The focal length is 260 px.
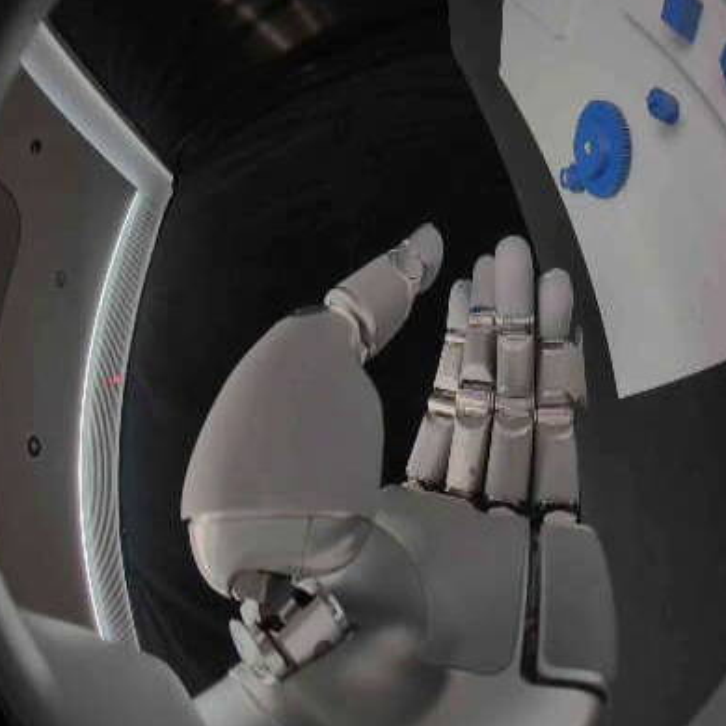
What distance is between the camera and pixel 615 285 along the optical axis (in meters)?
0.134

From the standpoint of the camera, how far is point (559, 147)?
167mm

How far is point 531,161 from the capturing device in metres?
0.254

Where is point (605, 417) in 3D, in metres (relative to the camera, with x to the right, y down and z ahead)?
(0.241, 0.050, 0.177)

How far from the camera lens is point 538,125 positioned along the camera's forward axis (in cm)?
19.1

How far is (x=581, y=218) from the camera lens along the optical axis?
16.3 centimetres

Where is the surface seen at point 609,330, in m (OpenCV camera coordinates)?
(0.211, -0.019, 0.150)

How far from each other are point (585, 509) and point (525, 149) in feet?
1.321

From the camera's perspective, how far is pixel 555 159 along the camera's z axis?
180mm

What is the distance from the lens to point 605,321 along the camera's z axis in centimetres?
15.4

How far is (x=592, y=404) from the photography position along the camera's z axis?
0.201m

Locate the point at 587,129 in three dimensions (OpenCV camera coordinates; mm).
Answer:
(158, -135, 103)

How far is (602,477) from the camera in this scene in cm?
18.2
